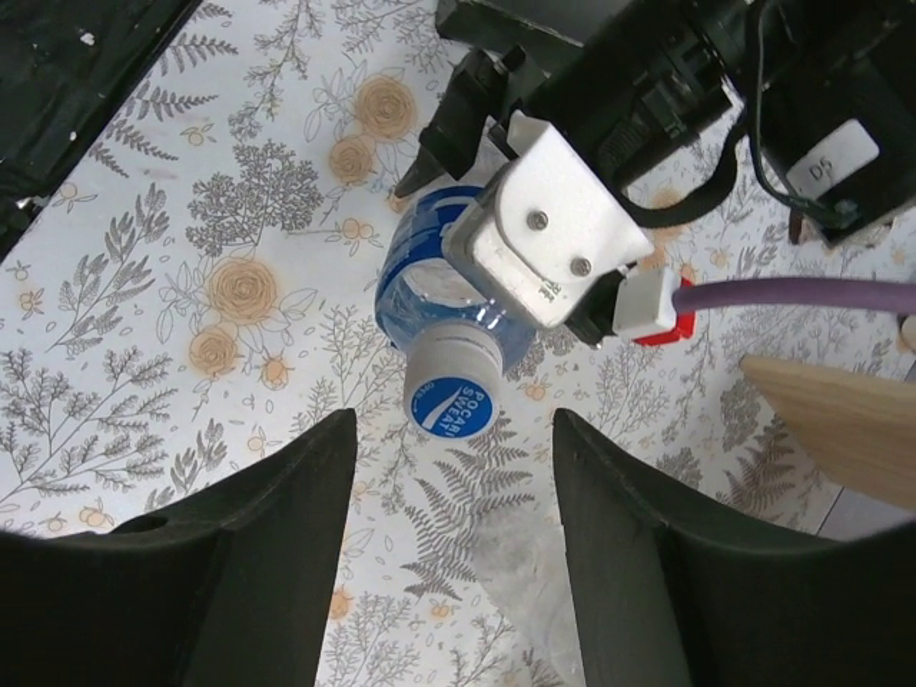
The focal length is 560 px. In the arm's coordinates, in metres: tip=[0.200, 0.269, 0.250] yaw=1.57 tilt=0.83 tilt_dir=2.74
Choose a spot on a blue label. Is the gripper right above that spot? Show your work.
Blue label: at (450, 407)
Spot straight below the gripper: (427, 406)
Error right in the picture ~ 0.007 m
Error up in the picture ~ -0.001 m
Picture right, in the arm's axes = (cos(yaw), sin(yaw)) = (cos(1.57), sin(1.57)) = (0.001, 1.000)
Picture up, in the arm's axes = (-sin(yaw), cos(yaw)) = (-1.000, 0.001)
Move = error right * picture right + error up * picture up = 0.007 * (0.001, 1.000) + (-0.001) * (-1.000, 0.001) = (0.001, 0.007) m
Goal = tip + move = (0.200, 0.269) + (0.001, 0.007) = (0.201, 0.276) m
Distance to move = sqrt(0.001**2 + 0.007**2) = 0.007 m
Lined up (within 0.02 m)? 0.007 < 0.02, so yes
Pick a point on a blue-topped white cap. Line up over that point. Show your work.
Blue-topped white cap: at (452, 378)
Spot straight below the gripper: (427, 406)
Error right in the picture ~ 0.005 m
Error up in the picture ~ 0.009 m
Picture right, in the arm's axes = (cos(yaw), sin(yaw)) = (cos(1.57), sin(1.57)) = (0.001, 1.000)
Picture up, in the arm's axes = (-sin(yaw), cos(yaw)) = (-1.000, 0.001)
Move = error right * picture right + error up * picture up = 0.005 * (0.001, 1.000) + 0.009 * (-1.000, 0.001) = (-0.009, 0.005) m
Goal = tip + move = (0.200, 0.269) + (-0.009, 0.005) = (0.191, 0.274) m
Distance to move = sqrt((-0.009)**2 + 0.005**2) = 0.010 m
Already lined up (within 0.02 m)? 0.010 < 0.02, so yes
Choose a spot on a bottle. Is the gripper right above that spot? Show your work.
Bottle: at (460, 339)
Spot straight below the gripper: (427, 406)
Error right in the picture ~ 0.012 m
Error up in the picture ~ 0.019 m
Picture right, in the arm's axes = (cos(yaw), sin(yaw)) = (cos(1.57), sin(1.57)) = (0.001, 1.000)
Picture up, in the arm's axes = (-sin(yaw), cos(yaw)) = (-1.000, 0.001)
Move = error right * picture right + error up * picture up = 0.012 * (0.001, 1.000) + 0.019 * (-1.000, 0.001) = (-0.019, 0.012) m
Goal = tip + move = (0.200, 0.269) + (-0.019, 0.012) = (0.181, 0.281) m
Distance to move = sqrt((-0.019)**2 + 0.012**2) = 0.022 m
Lined up (within 0.02 m)? 0.022 >= 0.02, so no
